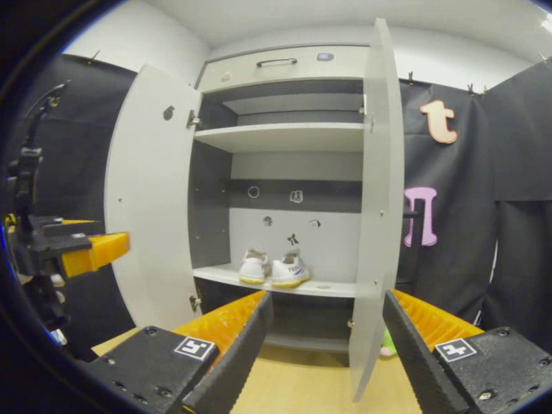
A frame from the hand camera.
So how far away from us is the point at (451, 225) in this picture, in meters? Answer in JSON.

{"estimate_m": 0.789}

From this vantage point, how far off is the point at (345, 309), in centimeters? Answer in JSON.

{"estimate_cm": 69.3}

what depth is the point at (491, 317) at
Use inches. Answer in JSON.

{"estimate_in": 23.1}

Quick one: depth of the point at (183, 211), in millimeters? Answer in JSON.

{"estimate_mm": 581}

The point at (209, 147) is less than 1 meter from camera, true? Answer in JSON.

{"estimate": true}

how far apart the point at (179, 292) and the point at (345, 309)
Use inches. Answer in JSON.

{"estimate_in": 22.4}

